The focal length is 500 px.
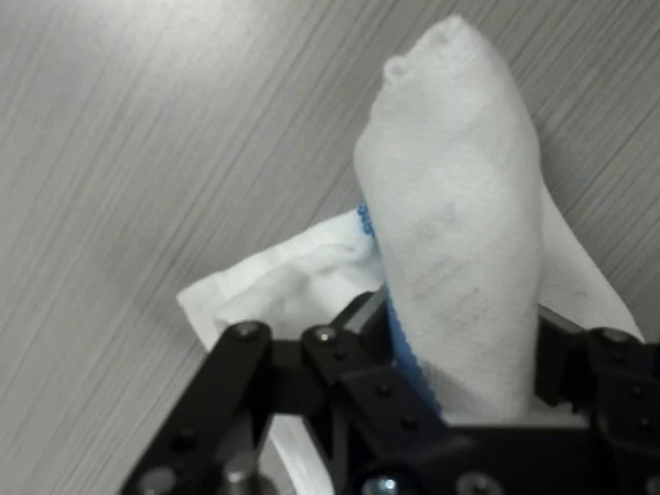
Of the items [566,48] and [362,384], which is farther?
[566,48]

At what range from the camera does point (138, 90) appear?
16.9 centimetres

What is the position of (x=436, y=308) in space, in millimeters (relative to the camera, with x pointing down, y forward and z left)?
(15, 126, -27)

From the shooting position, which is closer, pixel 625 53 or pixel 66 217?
pixel 625 53

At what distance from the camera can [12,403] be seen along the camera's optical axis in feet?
0.67

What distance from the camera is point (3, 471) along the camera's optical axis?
0.21m

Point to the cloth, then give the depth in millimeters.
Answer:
(451, 179), 123 millimeters

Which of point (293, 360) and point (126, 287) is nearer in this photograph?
point (293, 360)

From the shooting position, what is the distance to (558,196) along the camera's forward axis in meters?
0.16

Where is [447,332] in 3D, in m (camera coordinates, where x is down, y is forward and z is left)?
(0.021, 0.125, -0.029)

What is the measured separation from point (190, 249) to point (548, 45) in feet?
0.44

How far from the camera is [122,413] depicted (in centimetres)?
19.8

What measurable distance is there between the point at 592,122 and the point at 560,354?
74mm

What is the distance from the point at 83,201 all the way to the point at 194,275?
47 mm

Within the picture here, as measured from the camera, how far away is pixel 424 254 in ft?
0.41

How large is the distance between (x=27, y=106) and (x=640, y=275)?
212 millimetres

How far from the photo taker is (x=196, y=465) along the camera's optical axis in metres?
0.09

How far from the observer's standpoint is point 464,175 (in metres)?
0.12
